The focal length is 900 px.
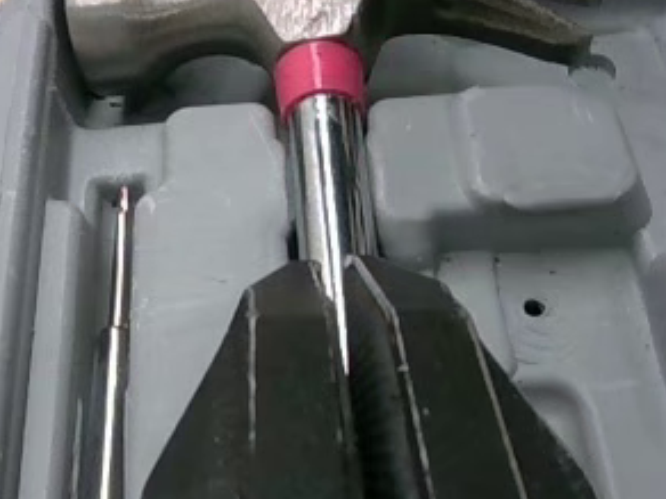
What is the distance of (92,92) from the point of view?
138 millimetres

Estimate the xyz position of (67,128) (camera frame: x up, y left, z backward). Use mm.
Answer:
(17, 38, -128)

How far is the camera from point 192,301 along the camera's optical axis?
0.109 m

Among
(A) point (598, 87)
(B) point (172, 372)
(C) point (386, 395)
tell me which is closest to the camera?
(C) point (386, 395)

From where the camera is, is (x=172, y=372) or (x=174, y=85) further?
(x=174, y=85)

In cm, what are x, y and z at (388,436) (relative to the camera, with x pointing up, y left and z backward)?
(-1.4, -0.4, -6.9)

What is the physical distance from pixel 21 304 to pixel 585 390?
69 millimetres

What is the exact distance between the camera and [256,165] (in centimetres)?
12.0

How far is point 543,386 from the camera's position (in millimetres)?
112

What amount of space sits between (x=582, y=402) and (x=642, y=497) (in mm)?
13

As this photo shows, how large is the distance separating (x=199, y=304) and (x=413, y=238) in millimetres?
29

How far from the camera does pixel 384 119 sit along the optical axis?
12.2cm

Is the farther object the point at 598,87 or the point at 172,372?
the point at 598,87

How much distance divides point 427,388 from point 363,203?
0.048m

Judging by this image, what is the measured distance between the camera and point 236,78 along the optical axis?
14.5 centimetres

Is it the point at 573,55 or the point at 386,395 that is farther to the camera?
the point at 573,55

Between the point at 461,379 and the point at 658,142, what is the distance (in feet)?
0.248

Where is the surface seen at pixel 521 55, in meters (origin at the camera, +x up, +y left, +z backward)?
(0.030, -0.029, -0.143)

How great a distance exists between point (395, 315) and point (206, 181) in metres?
0.046

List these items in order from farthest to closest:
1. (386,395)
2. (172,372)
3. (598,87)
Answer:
(598,87) → (172,372) → (386,395)

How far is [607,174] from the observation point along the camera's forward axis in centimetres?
11.7

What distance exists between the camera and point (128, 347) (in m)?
0.108

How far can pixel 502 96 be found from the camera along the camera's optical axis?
12.5cm
